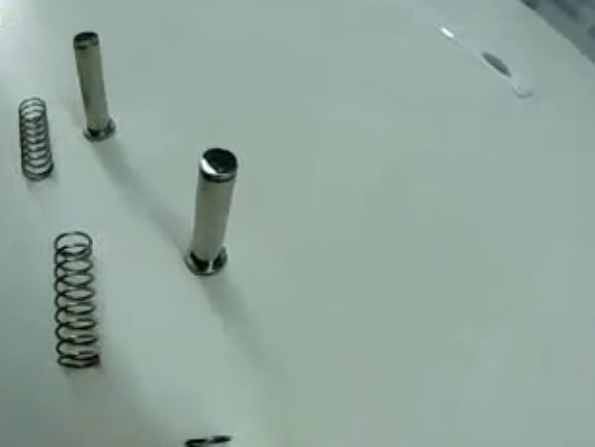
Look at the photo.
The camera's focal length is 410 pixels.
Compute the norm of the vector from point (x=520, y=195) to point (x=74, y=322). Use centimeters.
Estimated: 27.5 centimeters.
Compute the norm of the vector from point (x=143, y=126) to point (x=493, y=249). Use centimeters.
Estimated: 20.3 centimeters.
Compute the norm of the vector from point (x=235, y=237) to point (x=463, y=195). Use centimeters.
Estimated: 14.2 centimeters.
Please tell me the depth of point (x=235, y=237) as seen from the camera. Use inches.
Looks like 6.8 inches.
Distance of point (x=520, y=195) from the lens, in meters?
Around 0.252 meters.
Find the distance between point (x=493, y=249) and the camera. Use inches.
Around 8.4 inches.
